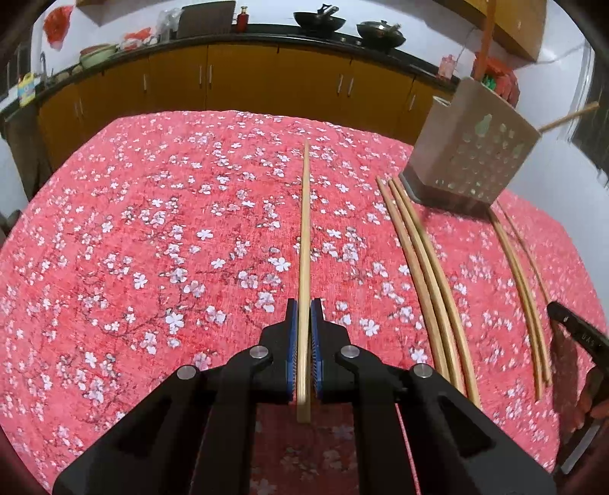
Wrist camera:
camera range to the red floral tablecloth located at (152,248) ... 0.14m
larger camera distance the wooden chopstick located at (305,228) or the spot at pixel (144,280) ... the wooden chopstick located at (305,228)
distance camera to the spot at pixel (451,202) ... 0.22m
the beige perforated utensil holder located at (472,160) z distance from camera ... 0.18m
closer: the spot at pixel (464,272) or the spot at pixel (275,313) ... the spot at pixel (275,313)
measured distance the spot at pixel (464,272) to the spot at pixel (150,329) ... 0.24m
